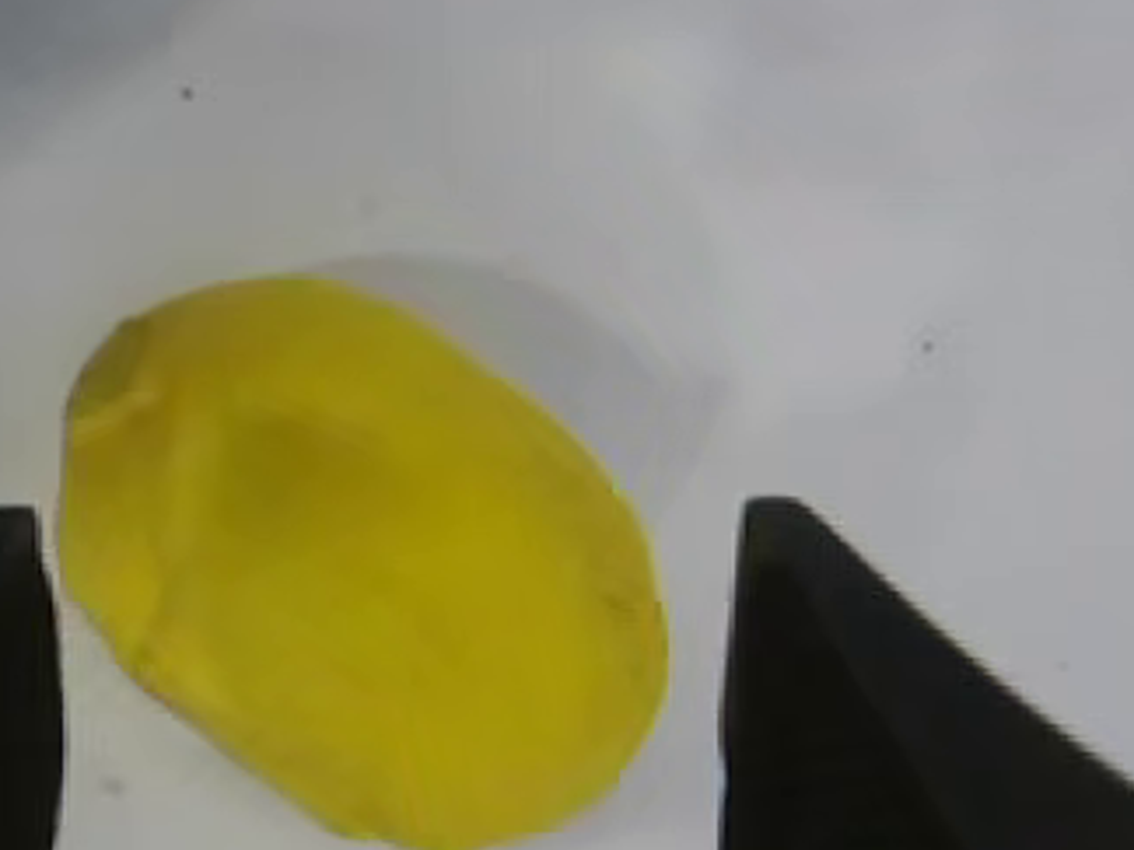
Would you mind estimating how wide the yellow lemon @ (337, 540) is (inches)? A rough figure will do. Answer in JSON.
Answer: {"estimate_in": 2}
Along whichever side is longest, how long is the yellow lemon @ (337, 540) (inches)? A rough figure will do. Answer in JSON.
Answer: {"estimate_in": 3}
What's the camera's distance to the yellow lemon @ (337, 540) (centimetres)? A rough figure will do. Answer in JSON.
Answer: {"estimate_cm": 16}
